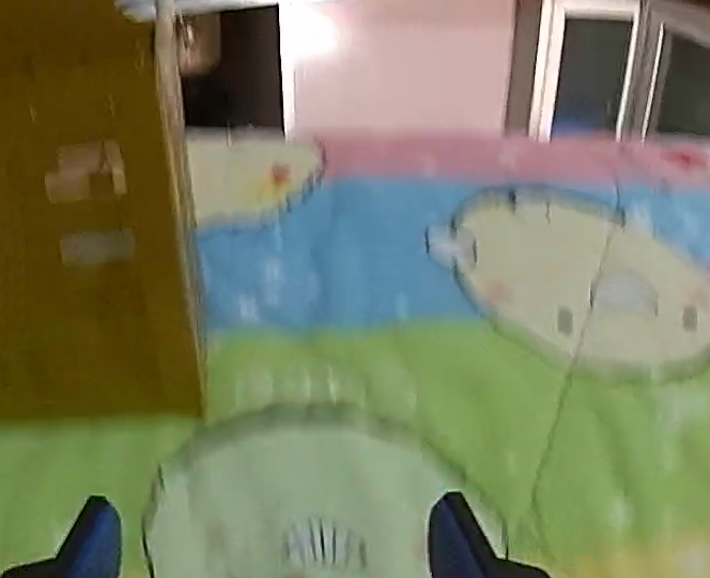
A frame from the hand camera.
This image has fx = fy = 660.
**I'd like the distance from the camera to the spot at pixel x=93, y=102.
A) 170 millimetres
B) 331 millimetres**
A

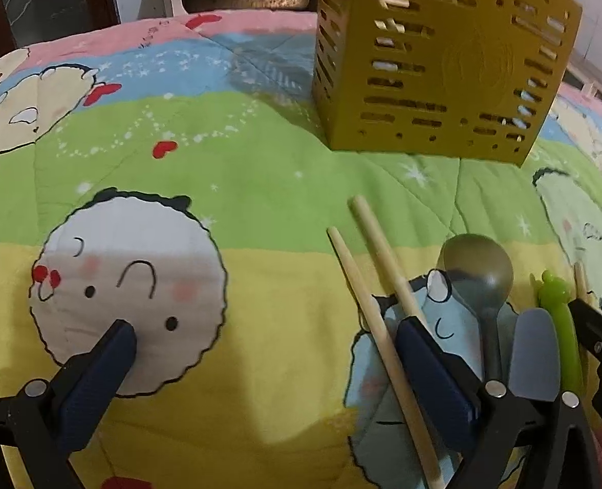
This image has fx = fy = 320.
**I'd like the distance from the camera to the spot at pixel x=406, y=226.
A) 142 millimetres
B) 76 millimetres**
A

